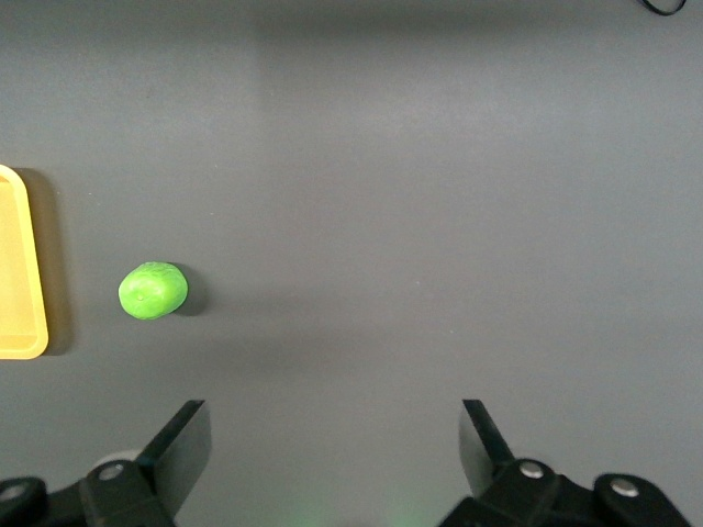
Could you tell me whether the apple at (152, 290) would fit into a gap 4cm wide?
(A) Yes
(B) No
B

